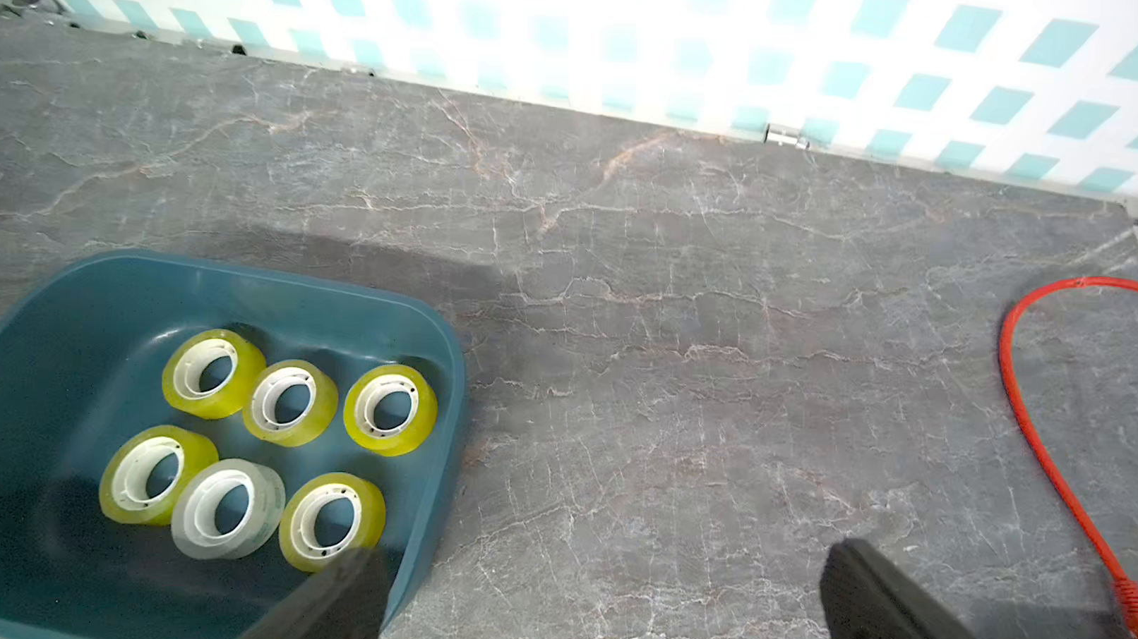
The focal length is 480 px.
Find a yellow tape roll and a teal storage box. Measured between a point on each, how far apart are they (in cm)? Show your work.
Yellow tape roll: pixel (126, 504), depth: about 25.9 cm
Teal storage box: pixel (60, 577), depth: about 25.1 cm
Offset in the image plane: about 4.4 cm
Depth offset = 25.9 - 25.1 = 0.8 cm
Straight-line distance = sqrt(offset in the image plane^2 + depth offset^2) = sqrt(4.4^2 + 0.8^2) = 4.5 cm
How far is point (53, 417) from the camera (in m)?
0.265
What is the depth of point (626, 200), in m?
0.372
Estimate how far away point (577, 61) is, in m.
0.415
